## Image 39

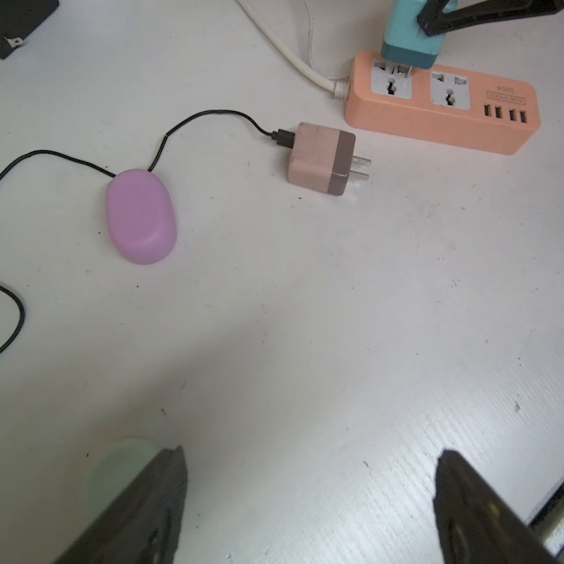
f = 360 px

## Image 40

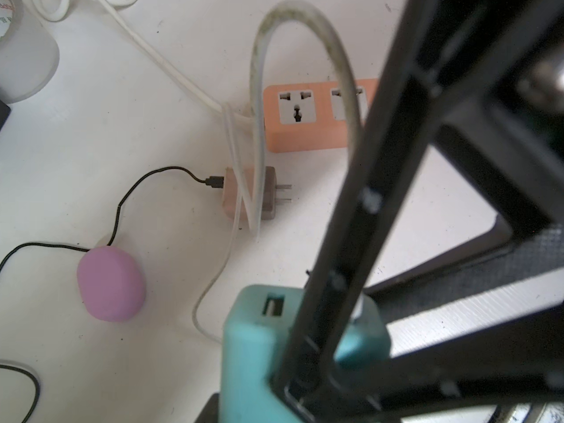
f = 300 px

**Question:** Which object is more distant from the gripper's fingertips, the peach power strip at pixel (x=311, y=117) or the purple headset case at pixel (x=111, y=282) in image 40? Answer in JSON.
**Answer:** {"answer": "peach power strip"}

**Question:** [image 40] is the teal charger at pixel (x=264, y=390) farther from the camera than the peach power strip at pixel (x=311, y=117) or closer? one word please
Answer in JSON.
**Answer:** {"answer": "closer"}

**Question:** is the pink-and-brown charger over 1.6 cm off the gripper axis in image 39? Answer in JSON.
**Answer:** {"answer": true}

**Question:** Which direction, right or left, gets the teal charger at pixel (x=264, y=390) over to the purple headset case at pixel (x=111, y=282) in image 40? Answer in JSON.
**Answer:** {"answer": "left"}

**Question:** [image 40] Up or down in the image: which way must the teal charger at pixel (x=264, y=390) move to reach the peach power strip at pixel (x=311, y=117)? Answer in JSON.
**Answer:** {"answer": "up"}

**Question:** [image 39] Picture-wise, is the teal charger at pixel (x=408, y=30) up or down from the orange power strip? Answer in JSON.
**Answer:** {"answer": "up"}

